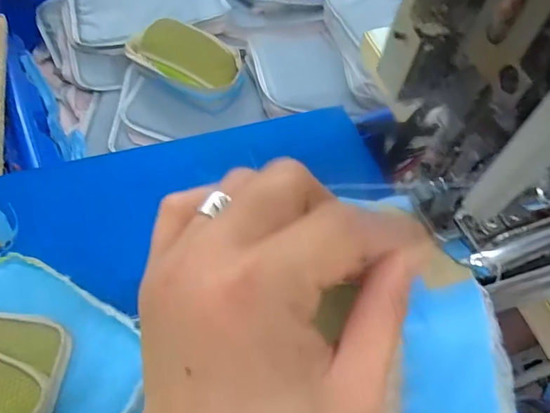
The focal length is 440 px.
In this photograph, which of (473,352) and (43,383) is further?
(43,383)

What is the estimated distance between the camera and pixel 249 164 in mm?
863

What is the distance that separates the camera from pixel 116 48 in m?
0.862

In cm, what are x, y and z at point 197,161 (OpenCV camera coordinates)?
(-14.6, -8.5, 82.9)

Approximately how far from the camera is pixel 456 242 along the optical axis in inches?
7.73

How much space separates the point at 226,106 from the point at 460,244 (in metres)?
0.651

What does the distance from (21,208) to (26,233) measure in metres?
0.035

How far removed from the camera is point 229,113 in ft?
2.619

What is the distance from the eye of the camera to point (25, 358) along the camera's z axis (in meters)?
0.348

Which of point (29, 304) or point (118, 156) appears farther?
point (118, 156)

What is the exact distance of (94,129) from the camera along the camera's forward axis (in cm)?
79.3

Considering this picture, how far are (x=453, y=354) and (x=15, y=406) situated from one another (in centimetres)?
29.8

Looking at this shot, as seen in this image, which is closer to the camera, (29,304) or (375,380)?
(375,380)

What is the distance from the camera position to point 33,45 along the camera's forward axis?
0.932 m

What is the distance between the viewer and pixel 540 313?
1.285ft

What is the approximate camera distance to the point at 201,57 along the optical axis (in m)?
0.837

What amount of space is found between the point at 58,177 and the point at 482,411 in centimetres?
62.7

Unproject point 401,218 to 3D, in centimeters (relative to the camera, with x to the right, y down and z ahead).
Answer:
(4.5, 0.4, 15.8)

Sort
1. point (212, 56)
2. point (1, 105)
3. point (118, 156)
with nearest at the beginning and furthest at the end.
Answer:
point (1, 105) < point (118, 156) < point (212, 56)

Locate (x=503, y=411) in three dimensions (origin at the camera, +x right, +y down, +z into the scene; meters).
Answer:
(0.095, 0.085, 0.184)

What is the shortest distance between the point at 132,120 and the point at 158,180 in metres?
0.112

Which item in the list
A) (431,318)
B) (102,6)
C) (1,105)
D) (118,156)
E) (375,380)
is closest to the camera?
(375,380)

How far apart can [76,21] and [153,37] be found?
20.3 centimetres
